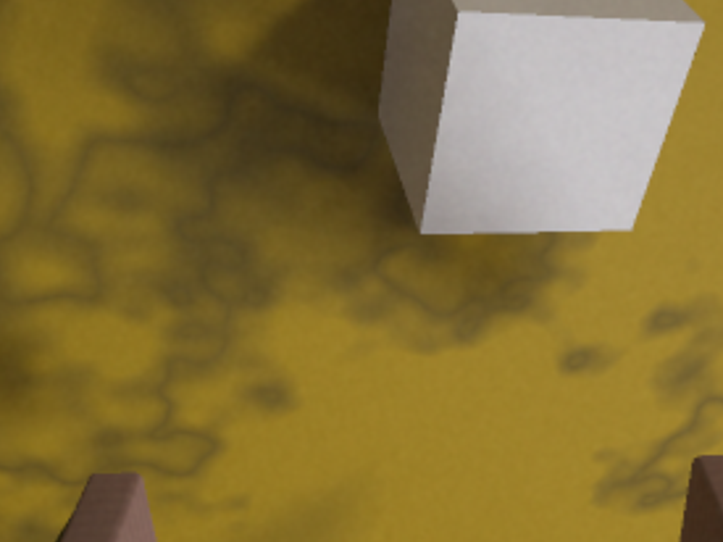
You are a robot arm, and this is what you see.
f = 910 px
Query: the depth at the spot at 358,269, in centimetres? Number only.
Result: 12.4
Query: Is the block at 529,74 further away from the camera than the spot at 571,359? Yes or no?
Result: No.
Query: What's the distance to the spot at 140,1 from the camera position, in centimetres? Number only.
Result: 9.6
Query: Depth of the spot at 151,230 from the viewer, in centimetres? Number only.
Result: 11.5
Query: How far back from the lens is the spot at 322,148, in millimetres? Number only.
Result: 111
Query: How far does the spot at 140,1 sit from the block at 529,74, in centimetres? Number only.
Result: 4.2
